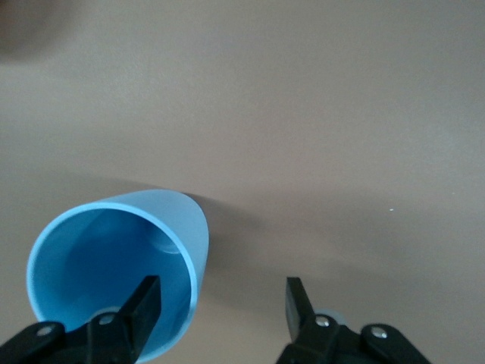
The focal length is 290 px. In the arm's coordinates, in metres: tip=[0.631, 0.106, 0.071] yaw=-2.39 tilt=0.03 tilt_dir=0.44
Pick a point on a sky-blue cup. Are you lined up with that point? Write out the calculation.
Sky-blue cup: pixel (89, 258)
Going straight down, the gripper lands at: (233, 246)
Gap right in the image ≈ -0.080 m
Gap up in the image ≈ 0.015 m, after correcting for the viewing angle (in raw pixels, the point is below the landing spot)
Image right, in the arm's axes = (cos(yaw), sin(yaw)) = (cos(-2.39), sin(-2.39)) = (-0.731, -0.683)
Image up, in the arm's axes = (-sin(yaw), cos(yaw)) = (0.683, -0.731)
Move = gap right · image right + gap up · image up = -0.080 · (-0.731, -0.683) + 0.015 · (0.683, -0.731) = (0.069, 0.044) m
New position = tip + move = (0.631, 0.106) + (0.069, 0.044) = (0.700, 0.150) m
Length of the move = √(0.069² + 0.044²) = 0.082 m
Lined up (within 0.02 m)? 0.082 ≥ 0.02, so no
